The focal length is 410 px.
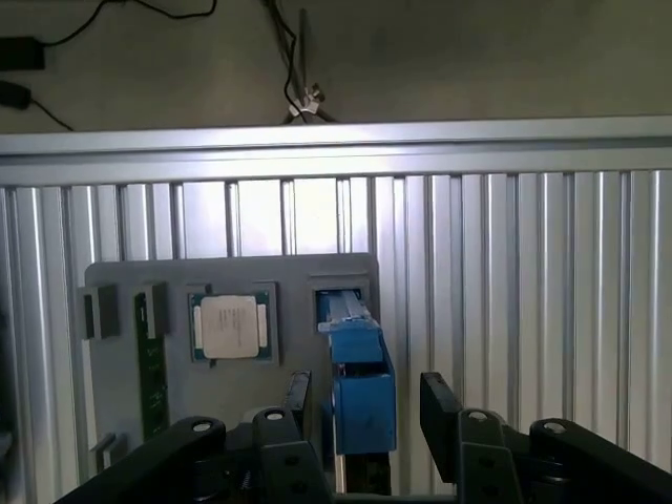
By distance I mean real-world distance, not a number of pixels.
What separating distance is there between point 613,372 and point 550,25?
1.125m

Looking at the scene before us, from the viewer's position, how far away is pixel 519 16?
3.576 feet

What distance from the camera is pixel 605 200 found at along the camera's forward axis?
11.48 inches

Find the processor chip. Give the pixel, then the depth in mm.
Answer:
(231, 324), 273 mm

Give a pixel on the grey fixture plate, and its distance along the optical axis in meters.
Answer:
(127,289), 0.286 meters

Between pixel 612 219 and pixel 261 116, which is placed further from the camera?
pixel 261 116

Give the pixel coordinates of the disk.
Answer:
[356, 340]

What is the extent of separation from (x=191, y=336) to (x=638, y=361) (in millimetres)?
318

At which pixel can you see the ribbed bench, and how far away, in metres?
(524,263), 0.293 metres

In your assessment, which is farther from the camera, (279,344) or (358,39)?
(358,39)

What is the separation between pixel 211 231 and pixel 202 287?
41 millimetres

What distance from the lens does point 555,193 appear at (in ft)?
0.957

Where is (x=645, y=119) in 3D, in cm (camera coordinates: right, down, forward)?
(21.7, -9.6, 28.6)

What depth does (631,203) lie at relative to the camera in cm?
29.2

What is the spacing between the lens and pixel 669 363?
0.970 feet

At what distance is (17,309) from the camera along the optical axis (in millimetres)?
296

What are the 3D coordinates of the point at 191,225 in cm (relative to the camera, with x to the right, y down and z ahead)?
(-10.2, -2.2, 29.3)

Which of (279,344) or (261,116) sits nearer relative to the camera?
(279,344)

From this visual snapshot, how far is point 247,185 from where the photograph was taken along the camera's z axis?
29.2 centimetres

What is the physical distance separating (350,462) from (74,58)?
1352mm

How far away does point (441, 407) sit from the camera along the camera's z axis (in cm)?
11.9
